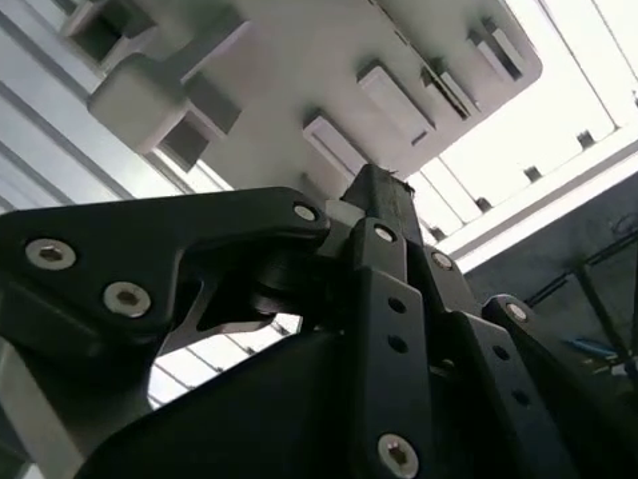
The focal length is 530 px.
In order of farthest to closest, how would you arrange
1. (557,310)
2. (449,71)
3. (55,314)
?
(557,310) > (449,71) > (55,314)

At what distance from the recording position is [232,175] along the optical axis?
0.369m

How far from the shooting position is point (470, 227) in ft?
1.261

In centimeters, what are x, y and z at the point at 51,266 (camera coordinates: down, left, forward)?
(0.4, 3.8, 7.6)

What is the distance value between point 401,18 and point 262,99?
0.324 ft

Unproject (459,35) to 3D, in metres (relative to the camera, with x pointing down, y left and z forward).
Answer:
(-0.120, -0.083, 0.303)

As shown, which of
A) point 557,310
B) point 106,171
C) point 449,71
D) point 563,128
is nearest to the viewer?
point 449,71

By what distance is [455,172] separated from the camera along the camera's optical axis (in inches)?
14.30

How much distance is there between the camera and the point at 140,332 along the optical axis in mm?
73

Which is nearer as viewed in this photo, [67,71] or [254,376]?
[254,376]

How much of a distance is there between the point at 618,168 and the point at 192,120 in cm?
28.6

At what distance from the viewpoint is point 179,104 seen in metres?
0.203

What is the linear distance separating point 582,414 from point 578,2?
279 millimetres

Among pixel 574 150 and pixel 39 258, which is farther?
pixel 574 150

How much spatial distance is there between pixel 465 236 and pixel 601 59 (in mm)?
148

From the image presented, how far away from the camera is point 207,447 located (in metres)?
0.065

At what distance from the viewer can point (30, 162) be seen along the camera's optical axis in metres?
0.384

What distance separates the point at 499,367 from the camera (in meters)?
0.091

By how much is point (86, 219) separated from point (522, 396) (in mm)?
77

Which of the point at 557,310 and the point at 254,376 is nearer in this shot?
the point at 254,376

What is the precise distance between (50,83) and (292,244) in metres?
0.311

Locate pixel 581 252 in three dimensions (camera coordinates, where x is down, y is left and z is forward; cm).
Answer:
(3.5, -68.1, 134.0)

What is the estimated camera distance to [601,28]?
11.90 inches
